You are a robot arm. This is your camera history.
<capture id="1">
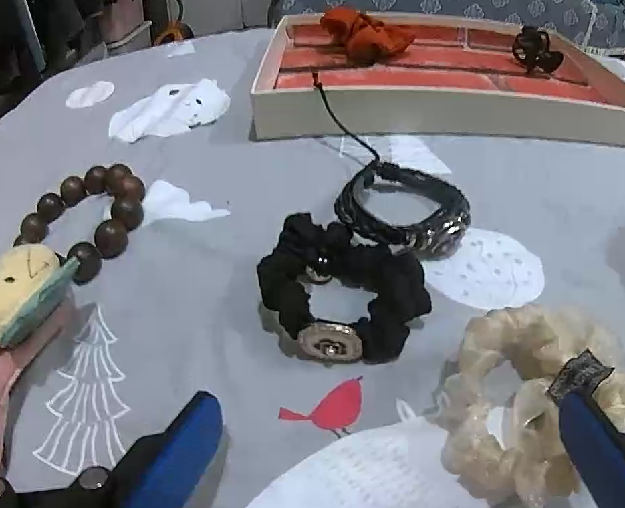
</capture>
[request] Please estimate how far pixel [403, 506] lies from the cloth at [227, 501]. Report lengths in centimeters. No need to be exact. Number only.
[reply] 6
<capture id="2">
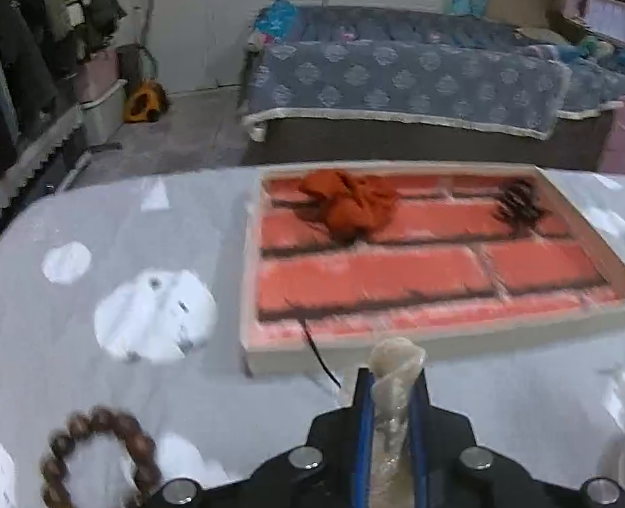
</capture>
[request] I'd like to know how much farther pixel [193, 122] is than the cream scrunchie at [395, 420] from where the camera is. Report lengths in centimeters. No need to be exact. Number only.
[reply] 265
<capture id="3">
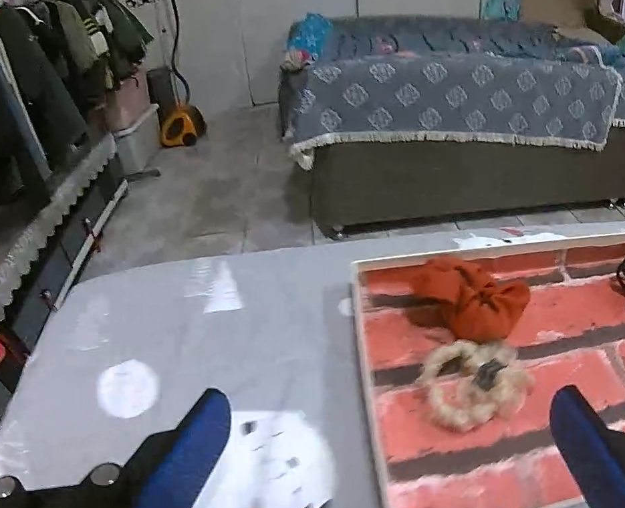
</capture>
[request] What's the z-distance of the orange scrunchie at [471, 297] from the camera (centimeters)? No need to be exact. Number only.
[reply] 31
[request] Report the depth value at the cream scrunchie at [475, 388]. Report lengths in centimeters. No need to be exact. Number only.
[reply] 26
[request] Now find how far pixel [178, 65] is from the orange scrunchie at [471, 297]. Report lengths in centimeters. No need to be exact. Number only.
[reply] 343
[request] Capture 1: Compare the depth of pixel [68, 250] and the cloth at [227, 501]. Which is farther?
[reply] pixel [68, 250]
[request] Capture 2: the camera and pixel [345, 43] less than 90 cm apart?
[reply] no
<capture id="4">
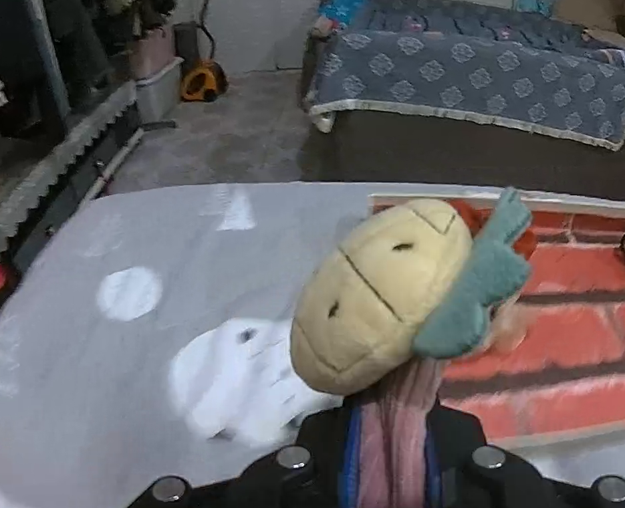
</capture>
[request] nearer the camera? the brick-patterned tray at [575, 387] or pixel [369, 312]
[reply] pixel [369, 312]
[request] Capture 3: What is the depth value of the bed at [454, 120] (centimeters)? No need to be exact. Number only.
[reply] 139
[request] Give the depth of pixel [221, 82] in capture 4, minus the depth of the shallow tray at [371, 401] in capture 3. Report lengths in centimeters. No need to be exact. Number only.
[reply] 265
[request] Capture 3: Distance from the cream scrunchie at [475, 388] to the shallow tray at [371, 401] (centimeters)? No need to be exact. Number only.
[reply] 8
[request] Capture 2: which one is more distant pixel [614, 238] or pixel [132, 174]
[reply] pixel [132, 174]
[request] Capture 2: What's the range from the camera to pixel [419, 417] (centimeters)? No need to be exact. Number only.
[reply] 9
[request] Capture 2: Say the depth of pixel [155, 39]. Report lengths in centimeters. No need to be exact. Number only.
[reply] 296
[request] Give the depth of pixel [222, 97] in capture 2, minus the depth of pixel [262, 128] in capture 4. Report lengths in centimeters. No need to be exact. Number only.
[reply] 76
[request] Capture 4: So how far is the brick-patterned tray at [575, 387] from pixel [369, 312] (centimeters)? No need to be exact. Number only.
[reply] 24
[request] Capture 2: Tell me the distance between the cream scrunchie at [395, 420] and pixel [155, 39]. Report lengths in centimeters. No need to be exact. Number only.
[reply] 368
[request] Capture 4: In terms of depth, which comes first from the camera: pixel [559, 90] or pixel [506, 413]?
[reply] pixel [506, 413]
